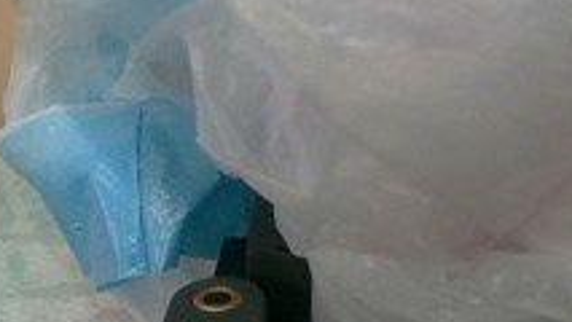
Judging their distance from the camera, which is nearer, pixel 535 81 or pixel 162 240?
pixel 535 81

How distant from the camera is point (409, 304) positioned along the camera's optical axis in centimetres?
6.5

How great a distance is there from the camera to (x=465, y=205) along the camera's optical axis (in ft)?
0.21

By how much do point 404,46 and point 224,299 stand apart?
0.04m

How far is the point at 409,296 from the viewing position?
65 millimetres

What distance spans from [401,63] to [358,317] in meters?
0.03

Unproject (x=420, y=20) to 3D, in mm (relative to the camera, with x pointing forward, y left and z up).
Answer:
(62, -14, 15)

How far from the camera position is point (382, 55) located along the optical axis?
0.06m

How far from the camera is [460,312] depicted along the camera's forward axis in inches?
2.41

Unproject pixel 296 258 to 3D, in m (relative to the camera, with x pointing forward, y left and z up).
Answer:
(0.077, -0.002, -0.013)

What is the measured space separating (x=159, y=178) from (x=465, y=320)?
54 mm

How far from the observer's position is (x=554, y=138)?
2.34 inches

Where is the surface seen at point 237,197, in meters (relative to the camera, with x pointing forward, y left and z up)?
(0.096, 0.008, -0.006)

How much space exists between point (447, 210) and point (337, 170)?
0.01 meters

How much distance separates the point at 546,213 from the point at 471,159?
11 mm

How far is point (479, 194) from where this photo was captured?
0.207 ft

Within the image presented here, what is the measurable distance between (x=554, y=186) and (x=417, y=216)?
0.01m

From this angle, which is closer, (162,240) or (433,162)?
(433,162)

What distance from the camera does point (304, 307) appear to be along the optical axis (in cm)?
7.7

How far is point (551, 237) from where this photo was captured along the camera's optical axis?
62mm
